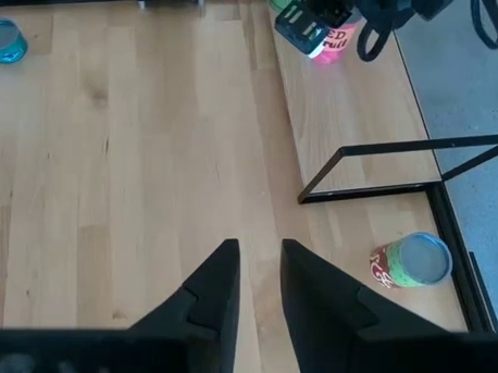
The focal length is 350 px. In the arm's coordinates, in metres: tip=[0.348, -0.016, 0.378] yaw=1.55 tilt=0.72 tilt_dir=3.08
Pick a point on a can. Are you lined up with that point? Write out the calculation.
Can: pixel (411, 261)
Spot straight below the gripper: (217, 306)
Error right in the image ≈ 0.232 m
Error up in the image ≈ 0.050 m
Image right, in the arm's axes = (cos(yaw), sin(yaw)) = (cos(1.55), sin(1.55)) = (0.021, 1.000)
Image up, in the arm's axes = (-sin(yaw), cos(yaw)) = (-1.000, 0.021)
Move = error right × image right + error up × image up = 0.232 × (0.021, 1.000) + 0.050 × (-1.000, 0.021) = (-0.045, 0.233) m
Goal = tip + move = (0.348, -0.016) + (-0.045, 0.233) = (0.303, 0.217) m
Length of the move = √((-0.045)² + 0.233²) = 0.237 m
Lined up (within 0.02 m)? 0.237 ≥ 0.02, so no
